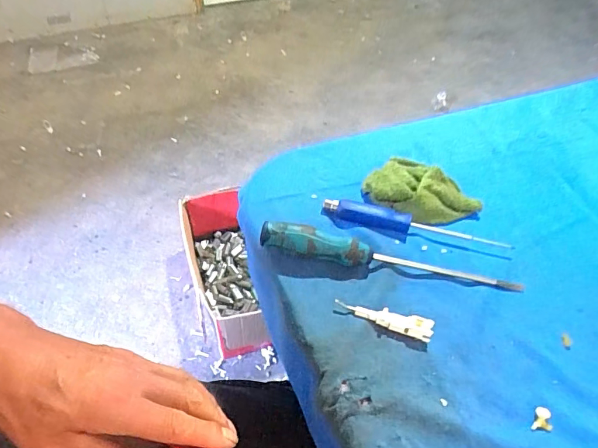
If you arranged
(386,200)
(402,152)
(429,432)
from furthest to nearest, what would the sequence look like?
(402,152) → (386,200) → (429,432)

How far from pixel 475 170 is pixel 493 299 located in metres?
0.19

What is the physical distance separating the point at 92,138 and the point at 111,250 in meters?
0.53

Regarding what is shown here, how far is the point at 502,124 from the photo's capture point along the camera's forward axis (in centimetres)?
61.5

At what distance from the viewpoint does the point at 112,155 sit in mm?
1511

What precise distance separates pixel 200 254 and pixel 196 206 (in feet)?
0.43

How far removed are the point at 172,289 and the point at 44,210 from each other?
51.5cm

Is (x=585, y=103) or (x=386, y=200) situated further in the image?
(x=585, y=103)

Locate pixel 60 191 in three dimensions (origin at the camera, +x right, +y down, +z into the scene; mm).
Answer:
(-766, -98, 1403)

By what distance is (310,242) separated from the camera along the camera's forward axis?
16.53 inches

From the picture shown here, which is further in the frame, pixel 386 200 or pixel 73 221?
pixel 73 221

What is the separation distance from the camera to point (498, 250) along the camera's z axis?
0.46 meters

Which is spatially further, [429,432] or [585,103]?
[585,103]

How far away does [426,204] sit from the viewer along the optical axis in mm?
483

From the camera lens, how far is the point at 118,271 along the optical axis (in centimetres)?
120.0

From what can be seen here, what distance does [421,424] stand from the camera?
13.00 inches

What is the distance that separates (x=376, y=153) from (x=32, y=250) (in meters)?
1.10

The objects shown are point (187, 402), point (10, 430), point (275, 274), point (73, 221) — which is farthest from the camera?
point (73, 221)

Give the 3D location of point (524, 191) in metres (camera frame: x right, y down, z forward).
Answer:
(0.255, -0.034, 0.535)

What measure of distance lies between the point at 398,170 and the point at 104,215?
1.07 m

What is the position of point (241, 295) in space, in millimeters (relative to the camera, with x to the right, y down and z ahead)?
(-148, 182, 1091)

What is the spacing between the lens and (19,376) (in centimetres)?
24.6

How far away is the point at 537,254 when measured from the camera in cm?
47.0
